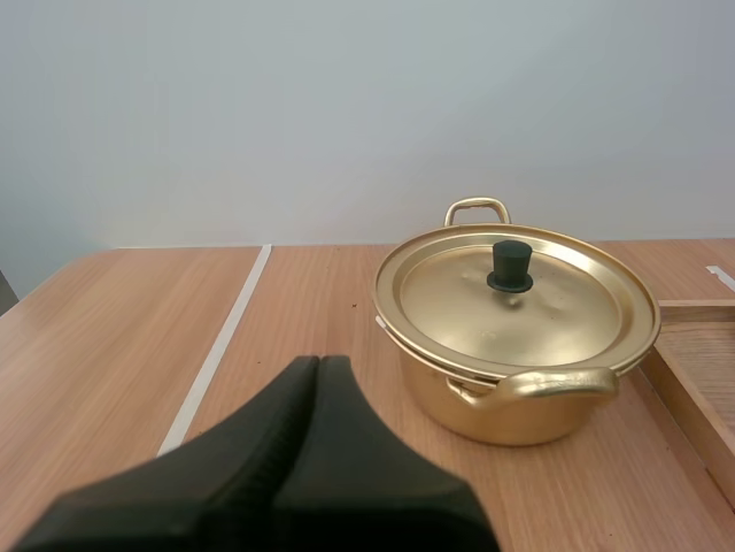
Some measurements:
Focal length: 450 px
the pot at pixel (517, 380) distance to camera: 19.7 cm
the point at (246, 276) distance to camera: 44.9 cm
the point at (176, 131) distance to camera: 43.8 cm
